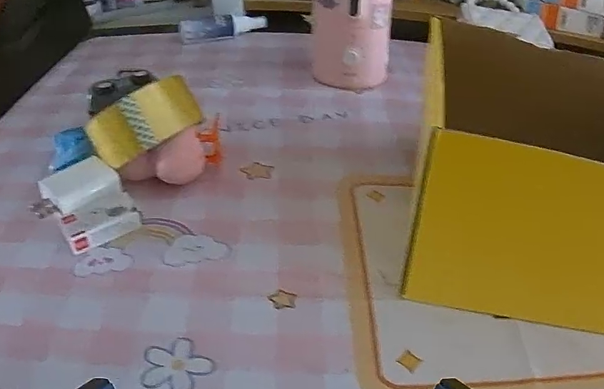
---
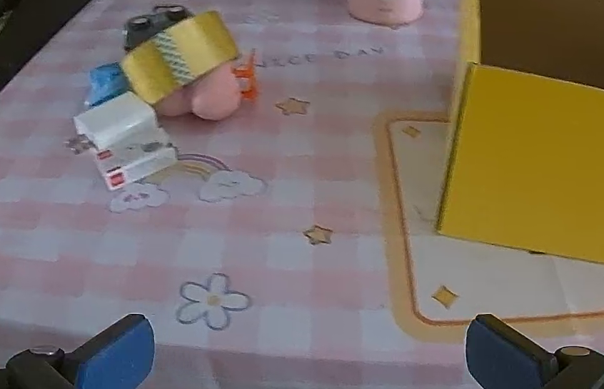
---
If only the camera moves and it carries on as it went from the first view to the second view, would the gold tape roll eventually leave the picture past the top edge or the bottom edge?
the top edge
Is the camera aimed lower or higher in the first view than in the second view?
higher
